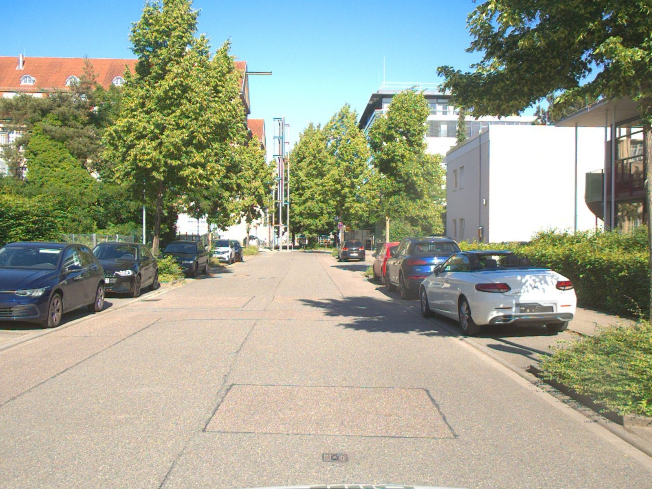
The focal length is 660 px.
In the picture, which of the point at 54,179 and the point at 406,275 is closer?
the point at 406,275

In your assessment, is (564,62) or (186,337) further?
(186,337)

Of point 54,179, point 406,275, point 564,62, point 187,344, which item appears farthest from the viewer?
point 54,179

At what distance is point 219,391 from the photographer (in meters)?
6.78

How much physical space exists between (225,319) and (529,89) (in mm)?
7719

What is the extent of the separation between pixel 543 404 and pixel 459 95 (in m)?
3.30

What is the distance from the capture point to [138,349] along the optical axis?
9.64m

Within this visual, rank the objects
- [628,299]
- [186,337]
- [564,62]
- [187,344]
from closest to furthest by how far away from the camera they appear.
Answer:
[564,62] → [187,344] → [186,337] → [628,299]

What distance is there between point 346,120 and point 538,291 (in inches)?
2145

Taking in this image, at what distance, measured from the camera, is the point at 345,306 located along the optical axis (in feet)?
53.7

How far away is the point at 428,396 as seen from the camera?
268 inches

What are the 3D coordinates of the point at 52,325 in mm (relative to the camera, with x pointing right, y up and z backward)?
(-4881, -1374, -11774)

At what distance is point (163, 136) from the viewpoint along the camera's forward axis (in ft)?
75.1

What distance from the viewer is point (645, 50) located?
6.44 metres

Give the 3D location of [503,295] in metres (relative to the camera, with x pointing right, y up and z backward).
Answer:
(2.83, -0.77, -10.49)

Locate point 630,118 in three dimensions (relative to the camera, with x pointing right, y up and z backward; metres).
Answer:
(13.88, 5.46, -29.95)

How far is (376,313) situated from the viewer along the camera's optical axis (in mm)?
14781

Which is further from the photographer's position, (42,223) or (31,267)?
(42,223)

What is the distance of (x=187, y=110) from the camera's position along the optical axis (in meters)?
21.2

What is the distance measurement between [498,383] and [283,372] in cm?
253

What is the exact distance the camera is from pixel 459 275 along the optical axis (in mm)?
11838

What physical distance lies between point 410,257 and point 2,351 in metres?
10.7

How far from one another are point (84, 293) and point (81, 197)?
2092 centimetres
